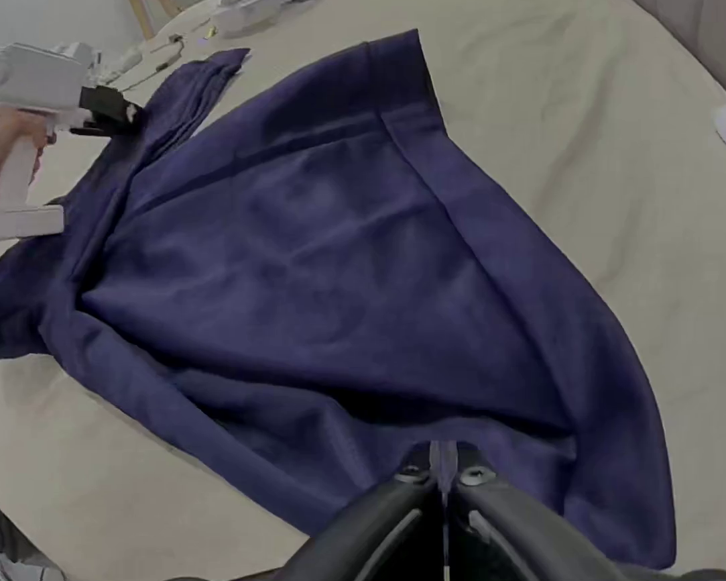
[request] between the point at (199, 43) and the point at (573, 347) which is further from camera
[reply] The point at (199, 43)
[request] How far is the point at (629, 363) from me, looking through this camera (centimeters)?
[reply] 14.0 centimeters
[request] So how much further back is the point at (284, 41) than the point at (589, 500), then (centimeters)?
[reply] 40.4 centimeters
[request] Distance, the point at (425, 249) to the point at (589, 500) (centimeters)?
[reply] 16.4 centimeters
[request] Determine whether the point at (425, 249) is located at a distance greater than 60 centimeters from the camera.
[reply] No
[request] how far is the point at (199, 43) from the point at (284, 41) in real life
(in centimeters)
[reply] 32.0 centimeters
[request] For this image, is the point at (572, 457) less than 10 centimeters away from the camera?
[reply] No
